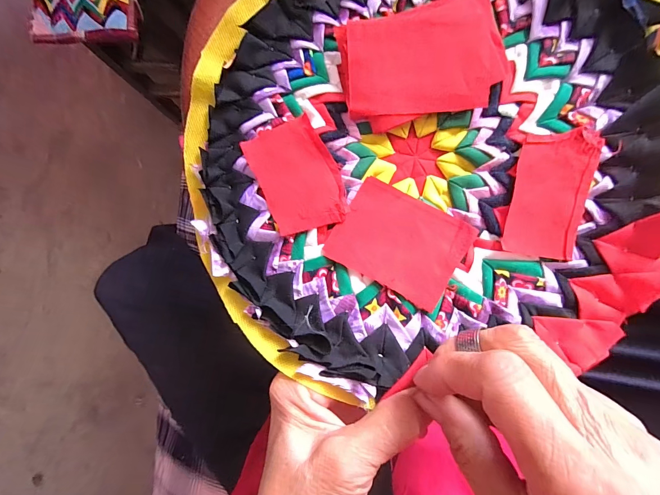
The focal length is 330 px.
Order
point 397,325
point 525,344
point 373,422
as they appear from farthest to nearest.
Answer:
point 397,325 → point 373,422 → point 525,344

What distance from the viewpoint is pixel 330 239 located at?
0.658ft

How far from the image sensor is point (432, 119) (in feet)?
0.649

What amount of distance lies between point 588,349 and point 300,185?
189mm

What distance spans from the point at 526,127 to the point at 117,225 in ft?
4.533

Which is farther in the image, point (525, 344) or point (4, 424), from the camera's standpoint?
point (4, 424)

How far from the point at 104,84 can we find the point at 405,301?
51.74 inches

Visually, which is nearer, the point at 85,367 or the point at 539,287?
the point at 539,287

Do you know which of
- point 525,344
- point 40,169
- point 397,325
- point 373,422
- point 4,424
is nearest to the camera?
point 525,344

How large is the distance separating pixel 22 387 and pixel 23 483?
14.40 inches

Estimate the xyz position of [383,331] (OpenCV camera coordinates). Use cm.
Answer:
(3.0, 4.7, 18.5)

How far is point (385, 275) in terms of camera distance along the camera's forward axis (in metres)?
0.189

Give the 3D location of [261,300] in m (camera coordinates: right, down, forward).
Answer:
(-0.040, 0.031, 0.193)

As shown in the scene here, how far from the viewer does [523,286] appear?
189mm

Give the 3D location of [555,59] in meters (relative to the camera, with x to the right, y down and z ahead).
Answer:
(0.124, -0.103, 0.181)

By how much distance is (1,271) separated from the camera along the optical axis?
1.122 m

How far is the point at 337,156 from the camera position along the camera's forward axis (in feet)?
0.674

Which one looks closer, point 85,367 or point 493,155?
point 493,155

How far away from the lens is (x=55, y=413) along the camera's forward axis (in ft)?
3.817

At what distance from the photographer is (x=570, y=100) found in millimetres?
182

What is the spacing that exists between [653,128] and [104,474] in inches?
66.62

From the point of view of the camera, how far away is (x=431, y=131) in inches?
7.86

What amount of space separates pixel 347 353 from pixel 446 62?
0.171m
